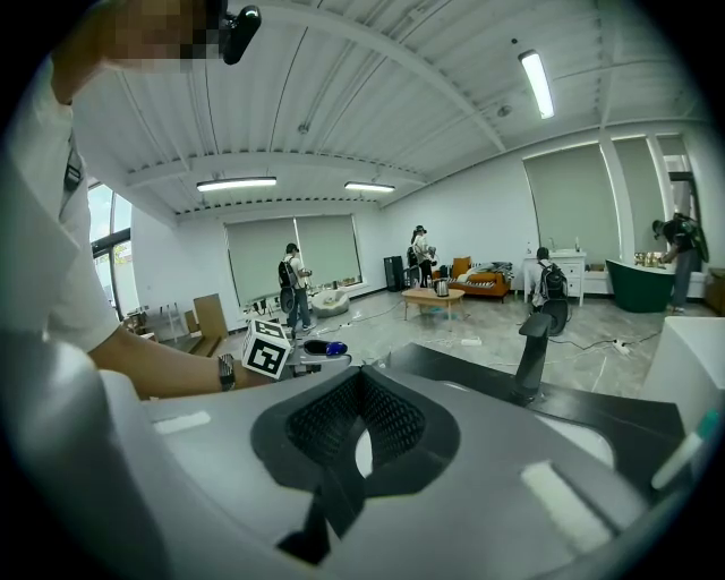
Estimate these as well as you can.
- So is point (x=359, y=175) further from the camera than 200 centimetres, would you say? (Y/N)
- Y
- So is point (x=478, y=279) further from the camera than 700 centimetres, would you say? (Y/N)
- N
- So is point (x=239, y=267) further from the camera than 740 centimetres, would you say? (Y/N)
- N
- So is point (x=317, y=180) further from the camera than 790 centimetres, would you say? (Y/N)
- N
